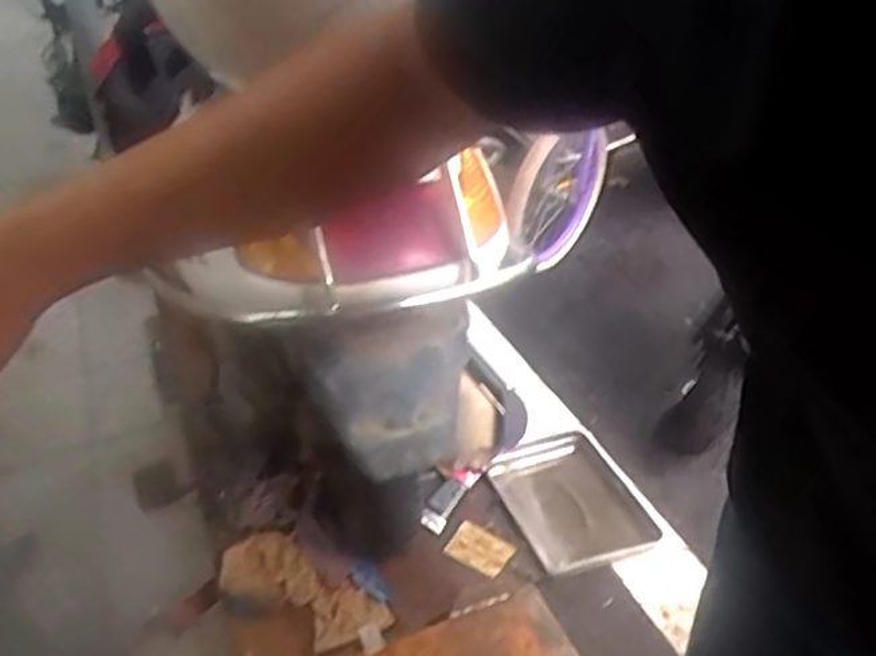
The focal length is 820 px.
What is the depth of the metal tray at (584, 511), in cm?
169.5
